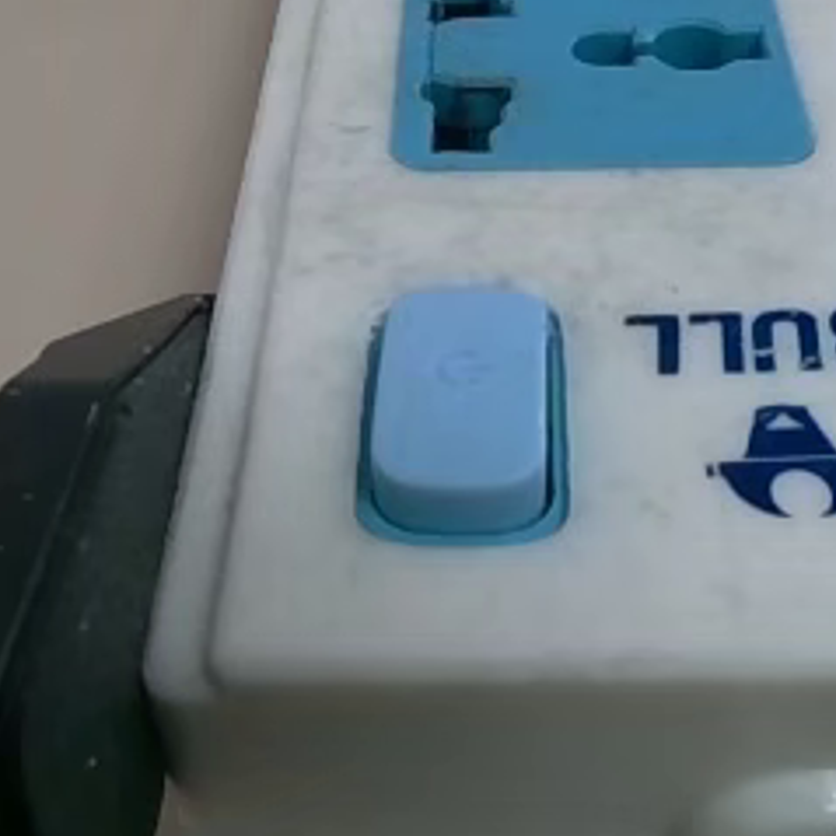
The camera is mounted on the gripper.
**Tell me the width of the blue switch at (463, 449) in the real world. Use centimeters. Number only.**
1.2

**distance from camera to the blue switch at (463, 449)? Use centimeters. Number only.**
8.1

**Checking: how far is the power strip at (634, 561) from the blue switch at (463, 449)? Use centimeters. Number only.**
1.2

